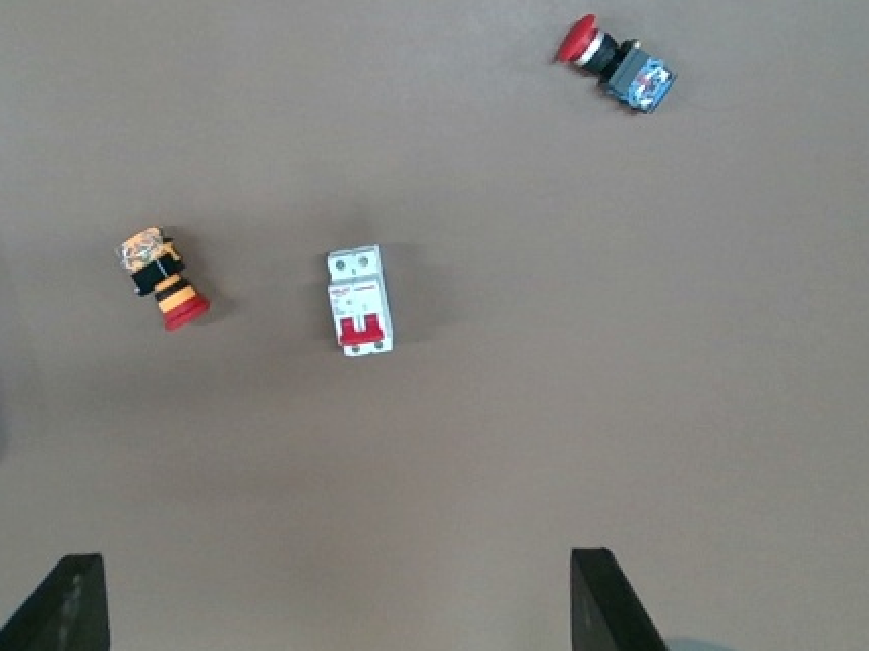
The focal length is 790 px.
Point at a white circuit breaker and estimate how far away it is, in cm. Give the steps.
Location: (363, 302)
Edge pixels: (350, 248), (367, 354)
Apparent span = √((367 − 350)² + (354 − 248)²) = 107 px
Actual span ≈ 7.8 cm
Depth = focal length × actual span / apparent span = 790 × 7.8 / 107 = 57.6 cm
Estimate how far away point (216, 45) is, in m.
0.586
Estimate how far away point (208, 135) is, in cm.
60.0
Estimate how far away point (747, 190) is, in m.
0.595
